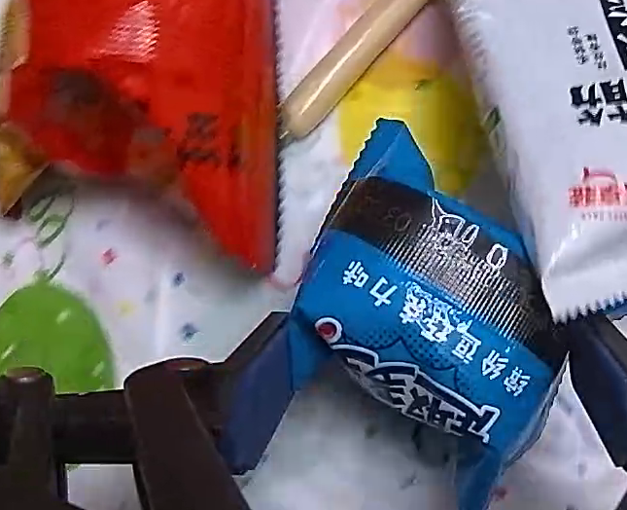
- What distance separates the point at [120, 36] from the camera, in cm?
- 15.8 cm
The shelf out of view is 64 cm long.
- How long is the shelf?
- The shelf is 64 cm long.
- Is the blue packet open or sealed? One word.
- Sealed
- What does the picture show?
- Dark gripper jaws are around a blue packet, with red and white packets and a wooden stick nearby on a balloon-patterned surface.
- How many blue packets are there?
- There is one blue packet.
